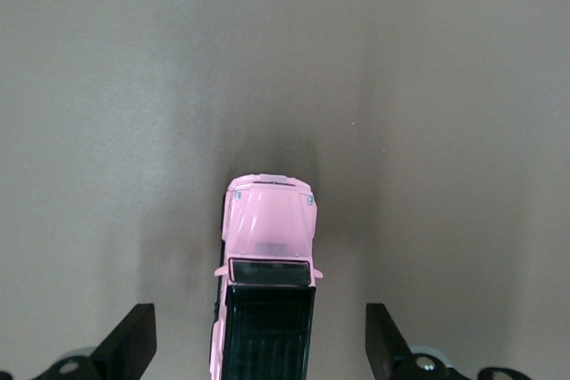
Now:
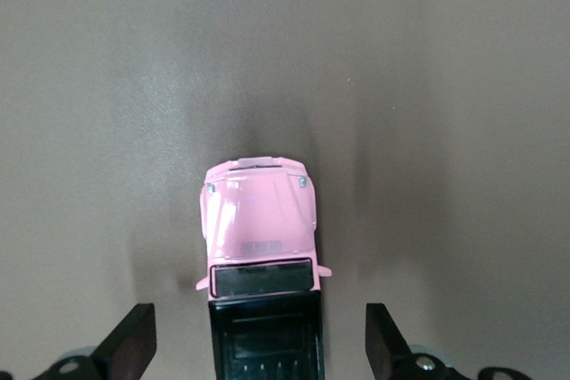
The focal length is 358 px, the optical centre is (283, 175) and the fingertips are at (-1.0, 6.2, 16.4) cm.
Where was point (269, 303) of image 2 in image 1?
[275, 292]
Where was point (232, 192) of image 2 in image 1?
[254, 201]
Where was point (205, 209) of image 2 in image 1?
[229, 211]
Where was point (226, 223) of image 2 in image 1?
[246, 225]
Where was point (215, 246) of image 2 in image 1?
[235, 242]
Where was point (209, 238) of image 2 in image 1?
[230, 235]
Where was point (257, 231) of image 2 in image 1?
[269, 235]
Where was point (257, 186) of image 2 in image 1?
[275, 199]
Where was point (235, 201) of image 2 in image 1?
[255, 208]
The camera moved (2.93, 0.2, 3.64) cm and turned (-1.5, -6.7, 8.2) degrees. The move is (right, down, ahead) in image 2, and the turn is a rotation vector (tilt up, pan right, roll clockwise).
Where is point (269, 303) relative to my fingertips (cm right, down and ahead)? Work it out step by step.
In image 1: (275, 292)
Lens distortion: small
With the camera's turn undone = (275, 292) rotated by (1.5, 6.7, -8.2) degrees = (333, 279)
Parallax in x = 333 - 269 = 64 px
Pixels from centre = 333 - 283 = 50 px
Depth = (focal length × move right - pixels from centre × move ahead) / parallax = (358 × 2.93 - 50 × 3.64) / 64 = (1048.94 - 182) / 64 = 866.94 / 64 = 13.5 cm
Right of the camera = (x - centre x) × depth / focal length = (269 - 283) × 13.5 / 358 = -0.5 cm
Down from the camera = (y - centre y) × depth / focal length = (303 - 175) × 13.5 / 358 = 4.8 cm
Offset = (right, down, depth) - fingertips = (-0.5, 4.8, 13.5) - (-1.0, 6.2, 16.4) = (0.5, -1.4, -2.9) cm
Would the fingertips close on that exact spot? maybe
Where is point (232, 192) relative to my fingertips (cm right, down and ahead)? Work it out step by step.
In image 1: (254, 201)
Lens distortion: small
With the camera's turn undone = (254, 201) rotated by (1.5, 6.7, -8.2) degrees = (299, 192)
Parallax in x = 299 - 232 = 67 px
Pixels from centre = 299 - 283 = 16 px
Depth = (focal length × move right - pixels from centre × move ahead) / parallax = (358 × 2.93 - 16 × 3.64) / 67 = (1048.94 - 58.24) / 67 = 990.7 / 67 = 14.8 cm
Right of the camera = (x - centre x) × depth / focal length = (232 - 283) × 14.8 / 358 = -2.1 cm
Down from the camera = (y - centre y) × depth / focal length = (192 - 175) × 14.8 / 358 = 0.7 cm
Offset = (right, down, depth) - fingertips = (-2.1, 0.7, 14.8) - (-1.0, 6.2, 16.4) = (-1.1, -5.5, -1.6) cm
Would the fingertips close on that exact spot? no
